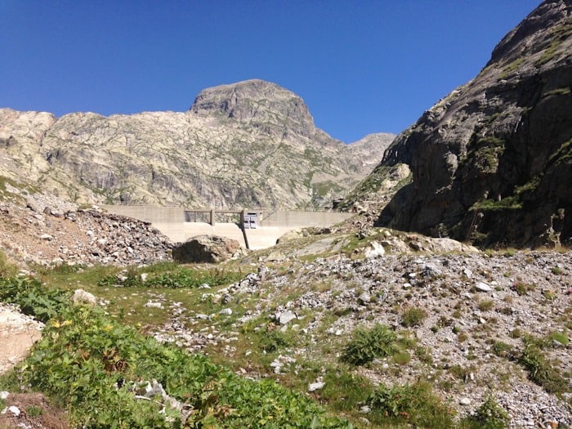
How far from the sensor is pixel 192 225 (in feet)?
187

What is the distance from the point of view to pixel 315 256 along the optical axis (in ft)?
86.8

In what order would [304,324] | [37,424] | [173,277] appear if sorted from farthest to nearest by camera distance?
[173,277] > [304,324] > [37,424]

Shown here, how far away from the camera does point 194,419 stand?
5105 millimetres

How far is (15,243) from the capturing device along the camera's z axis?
24.8 metres

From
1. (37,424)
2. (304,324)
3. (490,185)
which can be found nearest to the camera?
(37,424)

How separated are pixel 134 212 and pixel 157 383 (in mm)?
50070

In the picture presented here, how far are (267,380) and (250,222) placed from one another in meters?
56.5

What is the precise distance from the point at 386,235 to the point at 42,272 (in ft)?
76.6

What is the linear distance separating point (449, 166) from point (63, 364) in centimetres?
4533

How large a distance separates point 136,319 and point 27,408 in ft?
36.3

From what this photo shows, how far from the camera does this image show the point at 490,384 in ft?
29.3

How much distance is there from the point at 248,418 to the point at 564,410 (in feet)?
24.0

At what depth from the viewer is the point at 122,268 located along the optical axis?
26938 mm

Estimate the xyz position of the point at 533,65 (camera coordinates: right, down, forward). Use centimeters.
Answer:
(2964, -1783, 4241)

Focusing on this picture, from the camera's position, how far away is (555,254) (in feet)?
46.2

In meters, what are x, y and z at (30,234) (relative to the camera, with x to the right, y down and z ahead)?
(-19.82, 1.59, 27.45)

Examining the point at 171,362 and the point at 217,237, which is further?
the point at 217,237

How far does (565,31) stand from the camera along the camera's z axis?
47031 mm

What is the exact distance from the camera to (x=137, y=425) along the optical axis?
14.9ft

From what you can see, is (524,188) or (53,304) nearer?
(53,304)

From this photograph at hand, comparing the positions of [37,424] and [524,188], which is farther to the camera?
[524,188]

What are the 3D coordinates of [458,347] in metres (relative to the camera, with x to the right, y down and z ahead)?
(5.04, 3.90, 10.37)
